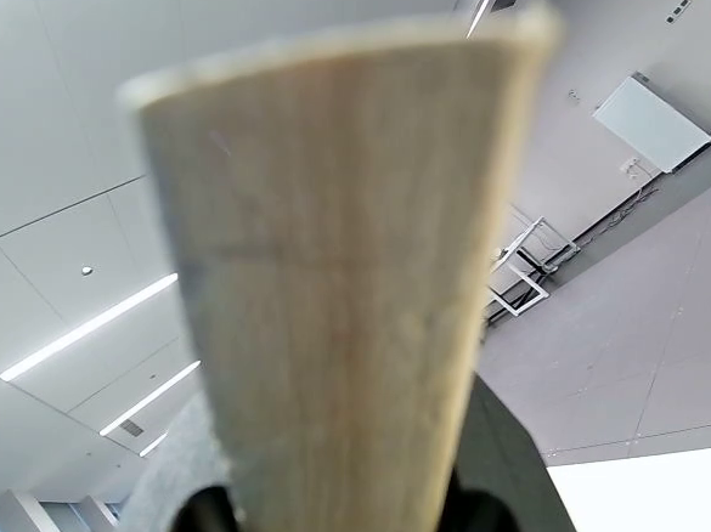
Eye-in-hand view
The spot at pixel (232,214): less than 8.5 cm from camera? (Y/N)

Y

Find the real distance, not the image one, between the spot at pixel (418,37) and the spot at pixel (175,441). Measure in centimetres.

~6.8 cm

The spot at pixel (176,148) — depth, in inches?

1.6 in or so.

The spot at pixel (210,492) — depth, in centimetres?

That's 5.4 cm.

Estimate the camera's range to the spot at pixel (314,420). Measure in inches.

Estimated at 2.0 in.

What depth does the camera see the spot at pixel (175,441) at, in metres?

Approximately 0.061 m.

